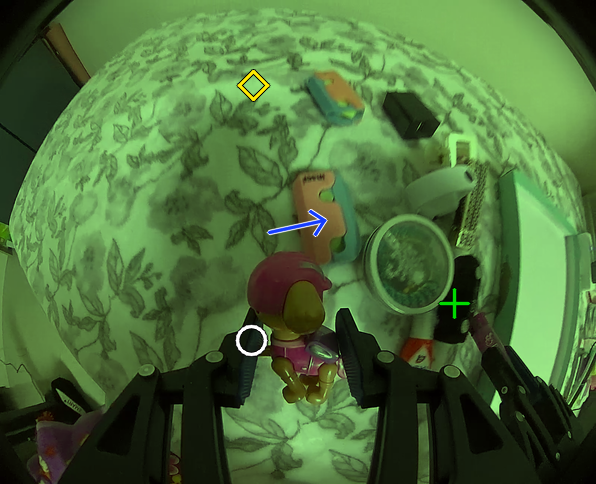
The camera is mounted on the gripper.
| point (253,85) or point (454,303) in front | point (454,303) |
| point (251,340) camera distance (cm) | 9 |
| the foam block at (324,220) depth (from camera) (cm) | 16 |
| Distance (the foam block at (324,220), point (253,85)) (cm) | 19 |
